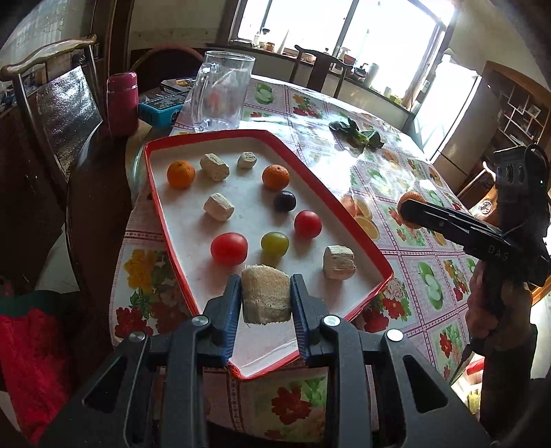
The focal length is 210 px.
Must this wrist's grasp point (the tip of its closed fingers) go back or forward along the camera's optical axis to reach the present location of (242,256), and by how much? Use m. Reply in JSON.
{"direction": "forward", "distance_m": 0.059}

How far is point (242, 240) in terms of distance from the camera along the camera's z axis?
7.61 inches

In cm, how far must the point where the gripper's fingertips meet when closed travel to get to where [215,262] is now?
8.3

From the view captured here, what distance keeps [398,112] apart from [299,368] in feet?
7.215

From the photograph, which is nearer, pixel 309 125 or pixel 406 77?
pixel 309 125

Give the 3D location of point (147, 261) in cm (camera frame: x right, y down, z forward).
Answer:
(-11.4, 3.4, 18.3)

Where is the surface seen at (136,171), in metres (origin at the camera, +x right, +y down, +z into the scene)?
(-0.180, -0.077, 0.252)

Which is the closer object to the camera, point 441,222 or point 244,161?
point 441,222

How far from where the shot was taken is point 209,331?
0.246ft

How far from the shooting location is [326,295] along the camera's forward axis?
0.206m

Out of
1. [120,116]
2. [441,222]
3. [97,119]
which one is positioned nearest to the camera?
[441,222]

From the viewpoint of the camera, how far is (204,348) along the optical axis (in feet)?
0.221

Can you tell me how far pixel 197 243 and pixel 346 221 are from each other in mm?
182

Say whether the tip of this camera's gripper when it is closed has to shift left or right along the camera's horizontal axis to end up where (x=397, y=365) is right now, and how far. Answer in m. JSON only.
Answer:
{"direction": "right", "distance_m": 0.044}

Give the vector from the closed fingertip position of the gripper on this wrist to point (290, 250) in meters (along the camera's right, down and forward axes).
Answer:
(0.029, -0.008, 0.101)

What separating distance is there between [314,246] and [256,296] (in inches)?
6.09

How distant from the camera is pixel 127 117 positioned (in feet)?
1.040

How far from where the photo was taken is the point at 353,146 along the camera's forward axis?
0.478 metres

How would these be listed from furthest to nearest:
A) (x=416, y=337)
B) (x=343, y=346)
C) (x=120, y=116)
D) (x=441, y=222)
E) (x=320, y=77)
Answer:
(x=320, y=77), (x=120, y=116), (x=416, y=337), (x=441, y=222), (x=343, y=346)

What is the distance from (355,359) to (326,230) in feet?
0.715

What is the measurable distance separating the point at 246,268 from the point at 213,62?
0.949ft

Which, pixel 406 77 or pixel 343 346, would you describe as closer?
pixel 343 346

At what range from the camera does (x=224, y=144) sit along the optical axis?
0.315 m

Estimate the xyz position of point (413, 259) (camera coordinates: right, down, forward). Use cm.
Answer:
(24.2, 5.5, 28.0)

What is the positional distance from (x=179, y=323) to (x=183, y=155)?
0.227 meters

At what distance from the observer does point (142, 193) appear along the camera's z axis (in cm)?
22.8

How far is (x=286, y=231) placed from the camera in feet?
0.812
